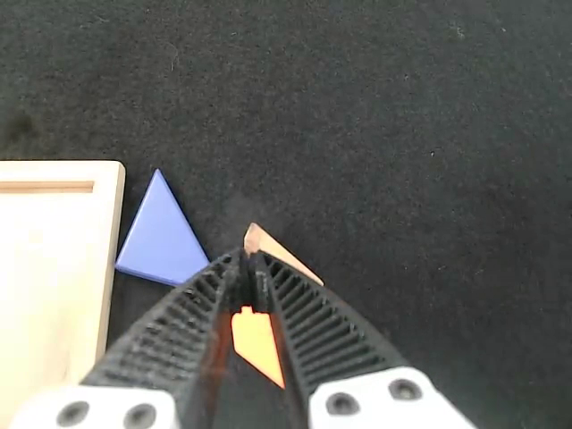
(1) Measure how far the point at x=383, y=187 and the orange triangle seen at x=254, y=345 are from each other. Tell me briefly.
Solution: Around 3.7 inches.
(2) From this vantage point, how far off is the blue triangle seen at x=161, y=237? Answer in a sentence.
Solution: The blue triangle seen at x=161, y=237 sits about 6.7 inches away.
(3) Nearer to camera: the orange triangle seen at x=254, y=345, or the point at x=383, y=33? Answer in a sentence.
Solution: The orange triangle seen at x=254, y=345 is closest.
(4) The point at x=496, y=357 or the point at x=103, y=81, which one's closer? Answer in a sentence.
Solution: It's the point at x=496, y=357.
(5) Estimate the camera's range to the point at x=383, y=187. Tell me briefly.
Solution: Roughly 7.7 inches.
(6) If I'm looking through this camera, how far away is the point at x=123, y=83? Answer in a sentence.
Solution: Its depth is about 8.3 inches.
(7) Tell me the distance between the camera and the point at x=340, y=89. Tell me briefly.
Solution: 8.5 inches.
